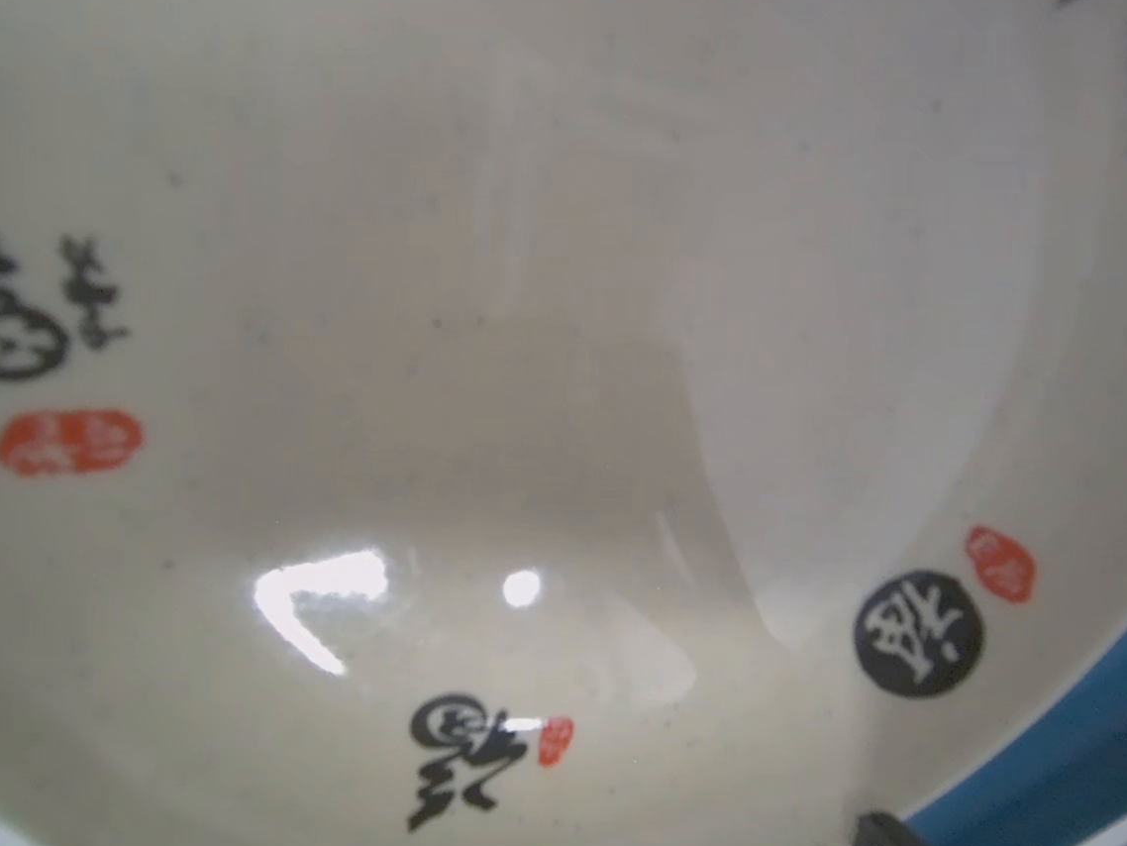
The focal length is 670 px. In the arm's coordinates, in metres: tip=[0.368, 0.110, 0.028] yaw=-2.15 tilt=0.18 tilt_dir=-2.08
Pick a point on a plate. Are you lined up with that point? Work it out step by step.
Plate: at (612, 533)
Going straight down, the gripper lands at: (531, 812)
Error right in the image ≈ 0.015 m
Error up in the image ≈ 0.032 m
Image right, in the arm's axes = (cos(yaw), sin(yaw)) = (cos(-2.15), sin(-2.15)) = (-0.547, -0.837)
Image up, in the arm's axes = (-sin(yaw), cos(yaw)) = (0.837, -0.547)
Move = error right * image right + error up * image up = 0.015 * (-0.547, -0.837) + 0.032 * (0.837, -0.547) = (0.019, -0.030) m
Target = tip + move = (0.368, 0.110) + (0.019, -0.030) = (0.387, 0.080) m
Length of the move = sqrt(0.019^2 + (-0.030)^2) = 0.036 m
Lined up (within 0.02 m)? 0.036 >= 0.02, so no
